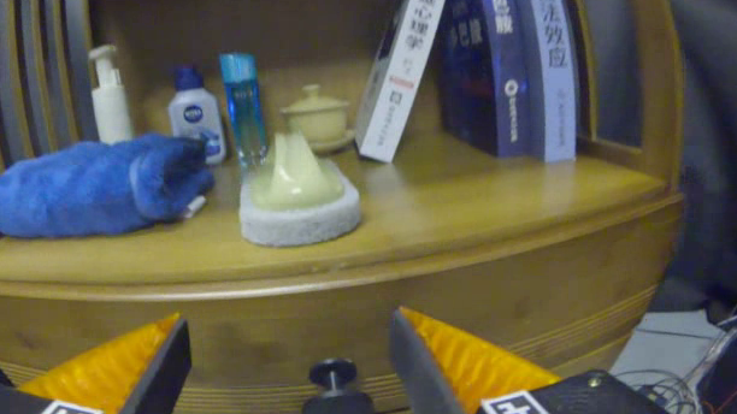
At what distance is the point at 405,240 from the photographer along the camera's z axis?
216 millimetres

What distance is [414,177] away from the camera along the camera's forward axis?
0.322 m

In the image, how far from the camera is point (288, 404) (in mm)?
217

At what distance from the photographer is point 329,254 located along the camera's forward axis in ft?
0.675

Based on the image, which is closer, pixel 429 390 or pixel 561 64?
pixel 429 390

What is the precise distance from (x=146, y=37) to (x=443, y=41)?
394mm

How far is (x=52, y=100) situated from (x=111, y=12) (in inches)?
8.00

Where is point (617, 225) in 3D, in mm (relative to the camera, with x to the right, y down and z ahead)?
(167, 18, 224)

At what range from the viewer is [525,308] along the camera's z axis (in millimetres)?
225

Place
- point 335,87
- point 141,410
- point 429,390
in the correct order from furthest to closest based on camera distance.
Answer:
point 335,87, point 429,390, point 141,410

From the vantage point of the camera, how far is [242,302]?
0.617 ft

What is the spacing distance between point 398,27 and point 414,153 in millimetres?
150

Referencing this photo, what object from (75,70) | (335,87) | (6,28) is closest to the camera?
(6,28)

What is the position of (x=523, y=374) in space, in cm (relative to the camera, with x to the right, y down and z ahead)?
(4.9, 5.8, 10.3)

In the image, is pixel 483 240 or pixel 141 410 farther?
pixel 483 240

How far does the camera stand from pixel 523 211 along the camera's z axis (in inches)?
9.36

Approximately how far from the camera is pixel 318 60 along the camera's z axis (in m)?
0.491

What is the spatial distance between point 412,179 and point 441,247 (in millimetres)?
118

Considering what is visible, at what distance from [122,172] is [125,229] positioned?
47 millimetres

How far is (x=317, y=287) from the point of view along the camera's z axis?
0.632ft

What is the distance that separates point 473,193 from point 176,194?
0.703 feet

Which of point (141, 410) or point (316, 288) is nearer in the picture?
point (141, 410)

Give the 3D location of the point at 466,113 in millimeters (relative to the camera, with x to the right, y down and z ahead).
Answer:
(111, -113, 414)
